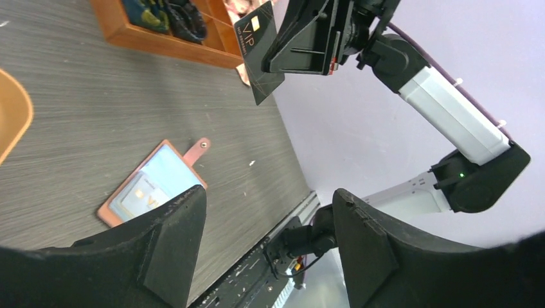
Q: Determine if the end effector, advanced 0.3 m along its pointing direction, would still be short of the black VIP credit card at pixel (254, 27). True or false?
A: False.
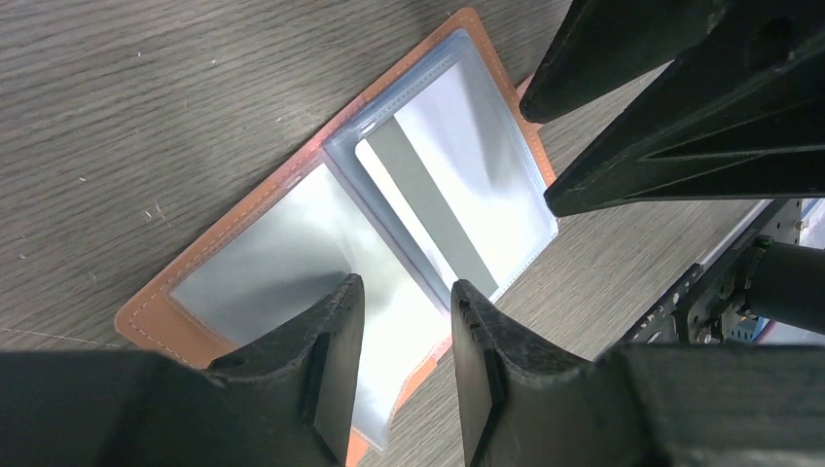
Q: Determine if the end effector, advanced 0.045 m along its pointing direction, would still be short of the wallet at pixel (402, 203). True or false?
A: False.
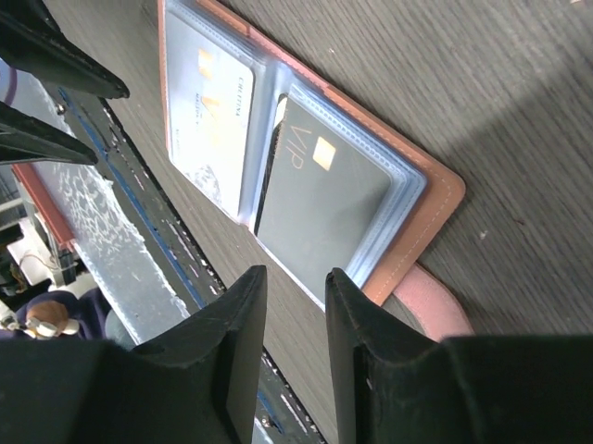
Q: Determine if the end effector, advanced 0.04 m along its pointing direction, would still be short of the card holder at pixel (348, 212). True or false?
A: False.
